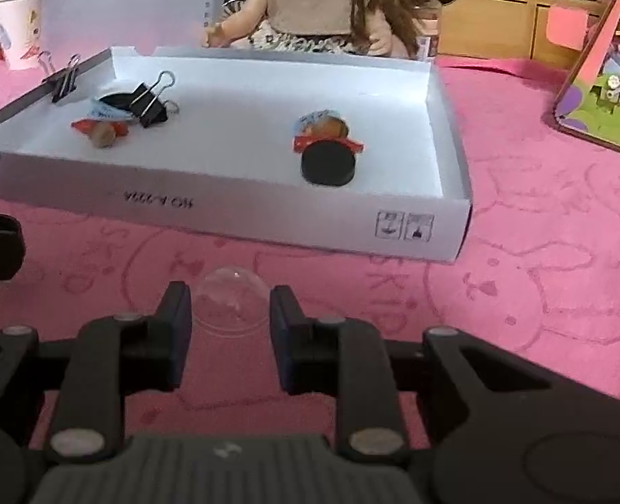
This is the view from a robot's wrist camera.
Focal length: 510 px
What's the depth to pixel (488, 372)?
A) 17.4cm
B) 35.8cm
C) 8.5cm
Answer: C) 8.5cm
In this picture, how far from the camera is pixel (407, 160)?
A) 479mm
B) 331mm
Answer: B) 331mm
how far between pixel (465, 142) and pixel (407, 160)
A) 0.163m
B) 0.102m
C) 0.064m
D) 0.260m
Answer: C) 0.064m
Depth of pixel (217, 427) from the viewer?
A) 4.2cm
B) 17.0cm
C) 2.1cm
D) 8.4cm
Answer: B) 17.0cm
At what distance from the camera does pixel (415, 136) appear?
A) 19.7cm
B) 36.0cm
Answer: B) 36.0cm
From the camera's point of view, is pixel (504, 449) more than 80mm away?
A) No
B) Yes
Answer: A) No
